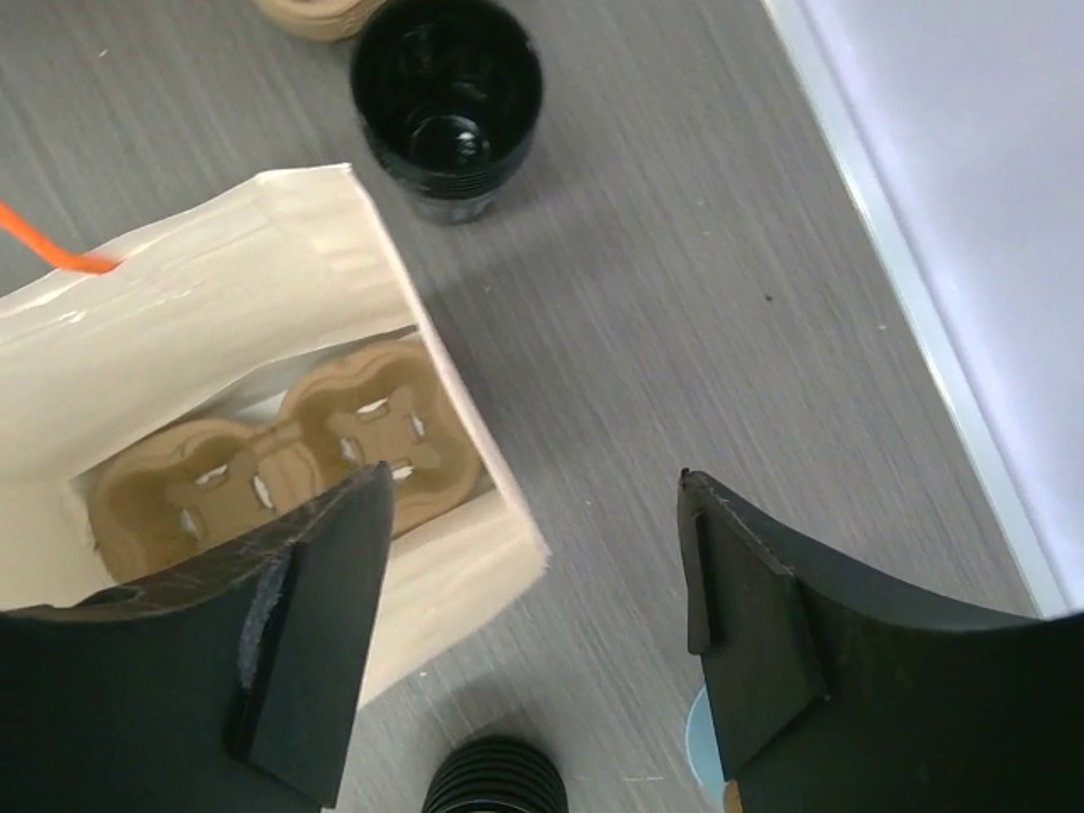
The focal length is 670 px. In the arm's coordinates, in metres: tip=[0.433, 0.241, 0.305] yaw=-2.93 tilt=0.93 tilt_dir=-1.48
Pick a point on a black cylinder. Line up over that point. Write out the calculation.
Black cylinder: at (495, 774)
Spot straight below the gripper: (467, 454)
Offset right in the picture ≈ 0.018 m
Offset up in the picture ≈ -0.180 m
Picture right, in the arm's axes = (cos(yaw), sin(yaw)) = (cos(-2.93), sin(-2.93)) = (-0.978, -0.210)
Picture up, in the arm's axes = (-sin(yaw), cos(yaw)) = (0.210, -0.978)
Move = offset right * picture right + offset up * picture up = 0.018 * (-0.978, -0.210) + (-0.180) * (0.210, -0.978) = (-0.055, 0.172) m
Target = tip + move = (0.433, 0.241) + (-0.055, 0.172) = (0.378, 0.413) m
Distance to move = sqrt((-0.055)^2 + 0.172^2) = 0.181 m
Lined up before the move (within 0.02 m)? 0.181 >= 0.02, so no
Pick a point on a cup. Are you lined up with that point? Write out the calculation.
Cup: at (446, 71)
Spot straight below the gripper: (467, 454)
Offset right in the picture ≈ -0.018 m
Offset up in the picture ≈ 0.211 m
Picture right, in the arm's axes = (cos(yaw), sin(yaw)) = (cos(-2.93), sin(-2.93)) = (-0.978, -0.210)
Picture up, in the arm's axes = (-sin(yaw), cos(yaw)) = (0.210, -0.978)
Move = offset right * picture right + offset up * picture up = -0.018 * (-0.978, -0.210) + 0.211 * (0.210, -0.978) = (0.062, -0.203) m
Target = tip + move = (0.433, 0.241) + (0.062, -0.203) = (0.495, 0.038) m
Distance to move = sqrt(0.062^2 + (-0.203)^2) = 0.212 m
Lined up (within 0.02 m)? 0.212 >= 0.02, so no
